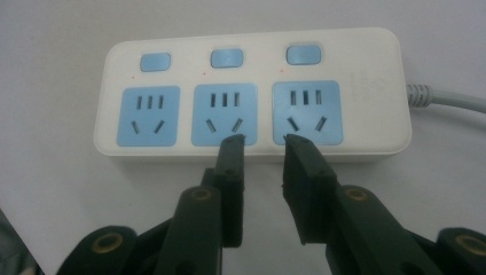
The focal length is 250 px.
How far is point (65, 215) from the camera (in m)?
0.158
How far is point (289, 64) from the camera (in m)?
0.133
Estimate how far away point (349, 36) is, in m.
0.134
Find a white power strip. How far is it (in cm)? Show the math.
Location: (310, 83)
Edge pixels: (99, 107), (405, 92)
Size in pixels = √((405 − 99)² + (107 − 92)²) = 306 px
Physical size ≈ 16.3 cm
Depth = focal length × physical size / size in pixels = 250 × 16.3 / 306 = 13.3 cm
